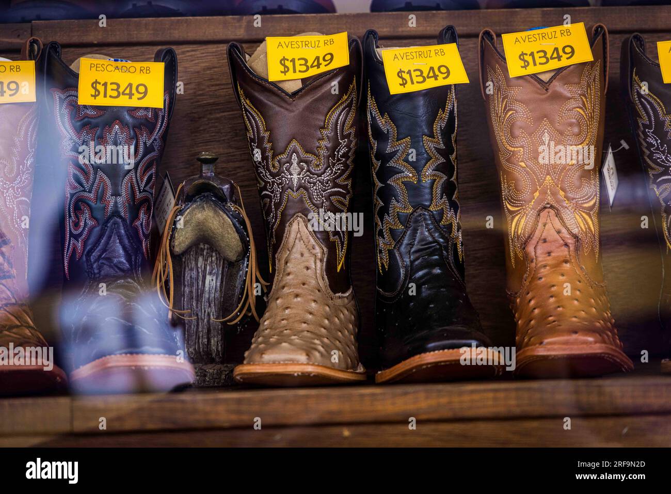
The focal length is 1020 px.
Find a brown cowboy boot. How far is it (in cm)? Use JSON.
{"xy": [300, 221], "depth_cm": 100.6}
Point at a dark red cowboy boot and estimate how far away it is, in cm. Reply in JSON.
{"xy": [109, 234], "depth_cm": 100.1}
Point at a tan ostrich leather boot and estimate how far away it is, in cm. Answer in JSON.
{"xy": [552, 210], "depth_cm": 99.0}
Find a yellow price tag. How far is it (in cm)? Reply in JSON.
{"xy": [546, 49], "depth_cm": 102.7}
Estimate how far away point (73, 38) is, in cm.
115.3
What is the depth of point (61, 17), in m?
1.16
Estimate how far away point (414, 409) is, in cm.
85.7
